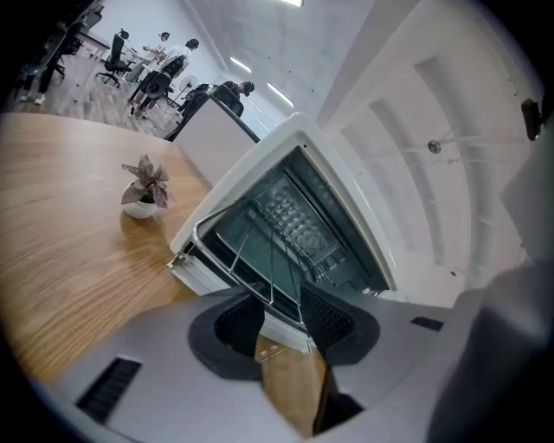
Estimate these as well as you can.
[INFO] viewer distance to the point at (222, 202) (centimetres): 14.2
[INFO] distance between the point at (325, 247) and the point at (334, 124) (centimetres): 259.2
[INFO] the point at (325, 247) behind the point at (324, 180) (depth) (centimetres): 29.3
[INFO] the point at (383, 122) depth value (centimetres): 200.0
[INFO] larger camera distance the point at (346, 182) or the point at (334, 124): point at (334, 124)
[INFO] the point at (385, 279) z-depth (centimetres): 19.5
